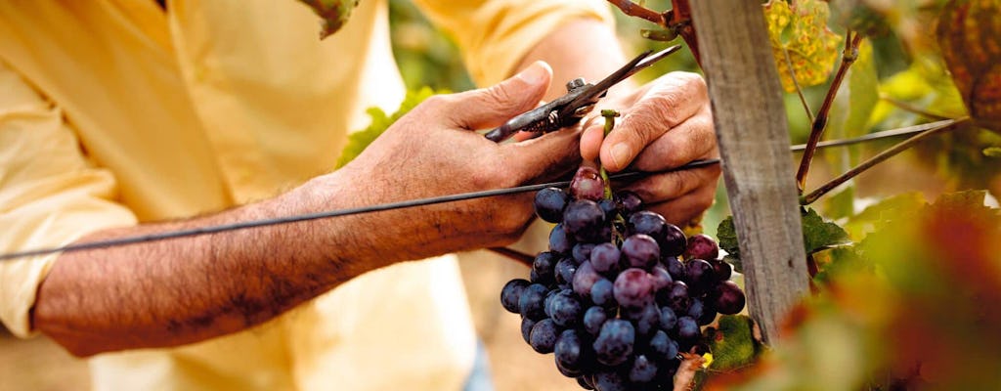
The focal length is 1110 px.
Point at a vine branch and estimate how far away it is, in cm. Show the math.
Location: (880, 159)
Edges: (800, 201), (968, 117)
Apparent size = sqrt((968 - 800)**2 + (201 - 117)**2) = 188 px
Actual size ~ 9.5 cm
Distance = focal length * actual size / apparent size = 1110 * 9.5 / 188 = 56.1 cm
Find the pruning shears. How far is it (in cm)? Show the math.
Location: (575, 101)
Edges: (495, 141), (678, 45)
Apparent size = sqrt((678 - 495)**2 + (141 - 45)**2) = 207 px
Actual size ~ 12.1 cm
Distance = focal length * actual size / apparent size = 1110 * 12.1 / 207 = 64.9 cm
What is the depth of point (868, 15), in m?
0.461
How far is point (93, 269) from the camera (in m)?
0.880
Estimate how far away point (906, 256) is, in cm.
42.9
